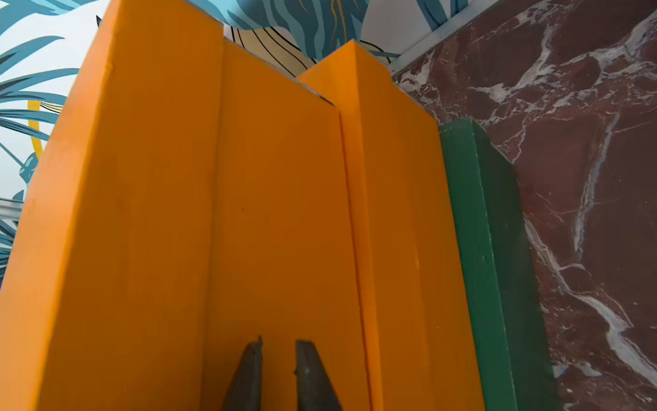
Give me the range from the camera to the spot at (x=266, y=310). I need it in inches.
I'd estimate 4.3 in.
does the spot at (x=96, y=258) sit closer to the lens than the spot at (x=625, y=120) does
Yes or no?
yes
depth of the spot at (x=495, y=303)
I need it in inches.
Looks like 9.1 in.
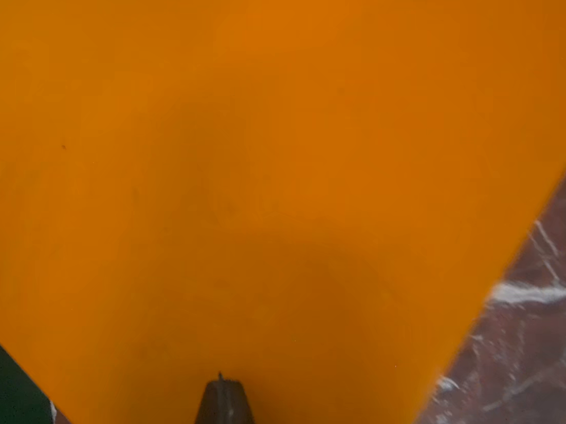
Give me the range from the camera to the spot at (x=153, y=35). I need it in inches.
I'd estimate 4.7 in.
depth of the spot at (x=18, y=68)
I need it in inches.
Looks like 4.9 in.
